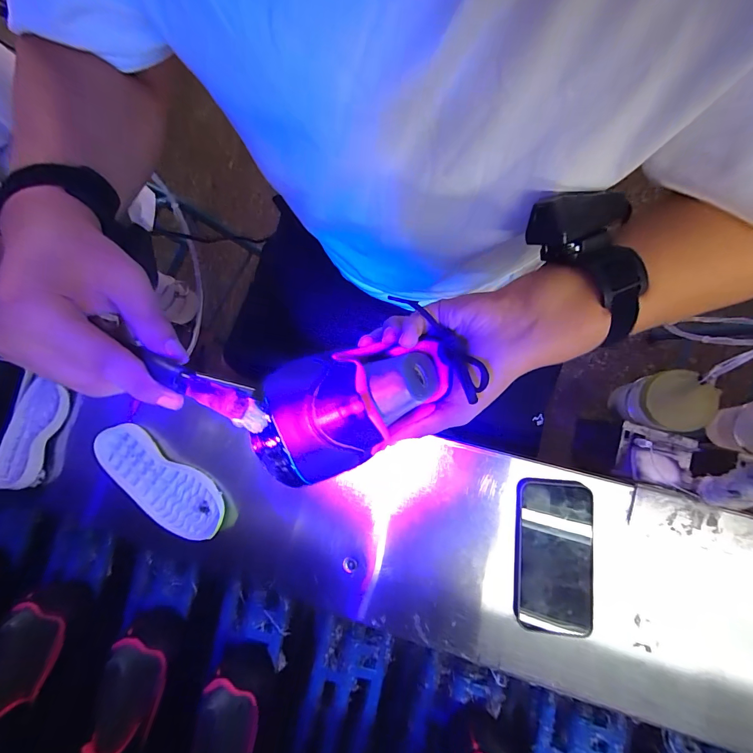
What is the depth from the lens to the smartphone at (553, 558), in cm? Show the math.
Opposite edges: (553, 480), (553, 633)
Real size across the view ~ 17.4 cm
Size in the image = 633 - 480 = 153 px
Focal length ~ 380 px
Depth = focal length * real size / size in the image = 380 * 17.4 / 153 = 43.2 cm
